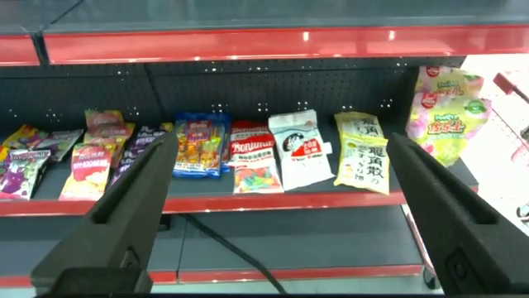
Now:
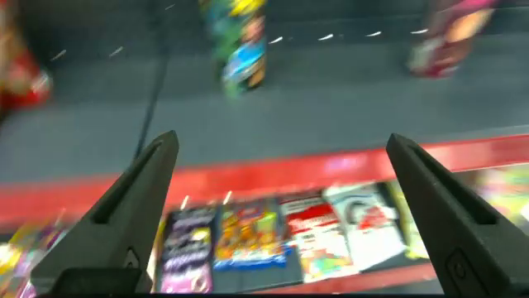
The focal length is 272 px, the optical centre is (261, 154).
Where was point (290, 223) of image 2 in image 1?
[232, 145]
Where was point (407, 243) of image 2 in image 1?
[336, 173]
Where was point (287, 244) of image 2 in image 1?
[225, 163]
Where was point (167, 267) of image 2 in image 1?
[120, 170]
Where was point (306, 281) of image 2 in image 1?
[235, 193]
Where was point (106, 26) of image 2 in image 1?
out of view
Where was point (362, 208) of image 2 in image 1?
[300, 139]
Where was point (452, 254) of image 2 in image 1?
on the gripper
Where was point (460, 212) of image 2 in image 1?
on the gripper
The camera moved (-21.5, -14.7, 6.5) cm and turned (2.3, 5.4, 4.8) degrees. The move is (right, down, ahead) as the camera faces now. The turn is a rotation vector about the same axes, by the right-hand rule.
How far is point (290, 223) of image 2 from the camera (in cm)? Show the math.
In image 1: (232, 145)
Lens distortion: small
Corrected for the turn = (232, 145) rotated by (-2.3, -5.4, -4.8) degrees = (206, 159)
Parallax in x = 206 − 290 = -84 px
Pixels from centre = 206 − 261 = -55 px
Depth = (focal length × move right − pixels from centre × move ahead) ÷ parallax = (272 × (-21.5) − (-55) × 6.5) ÷ (-84) = (-5848 − (-357.5)) ÷ (-84) = -5490.5 ÷ (-84) = 65.4 cm
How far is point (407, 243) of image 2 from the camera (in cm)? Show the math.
In image 1: (336, 173)
Lens distortion: small
Corrected for the turn = (336, 173) rotated by (-2.3, -5.4, -4.8) degrees = (311, 178)
Parallax in x = 311 − 407 = -96 px
Pixels from centre = 311 − 261 = 50 px
Depth = (focal length × move right − pixels from centre × move ahead) ÷ parallax = (272 × (-21.5) − 50 × 6.5) ÷ (-96) = (-5848 − 325) ÷ (-96) = -6173 ÷ (-96) = 64.3 cm
